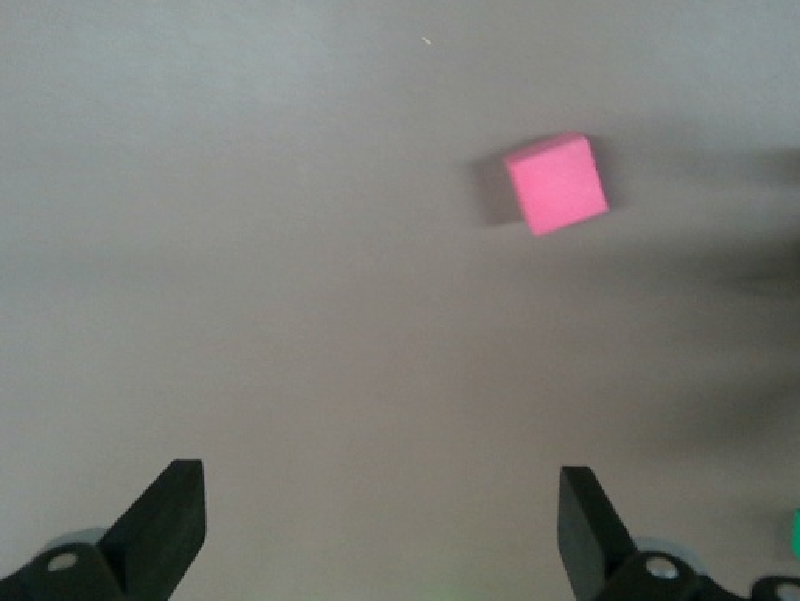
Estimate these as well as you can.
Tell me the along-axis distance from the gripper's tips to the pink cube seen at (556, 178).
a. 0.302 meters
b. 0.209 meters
a
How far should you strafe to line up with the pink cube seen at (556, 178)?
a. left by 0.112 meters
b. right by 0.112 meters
b
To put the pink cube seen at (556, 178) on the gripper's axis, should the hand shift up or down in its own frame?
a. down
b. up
b
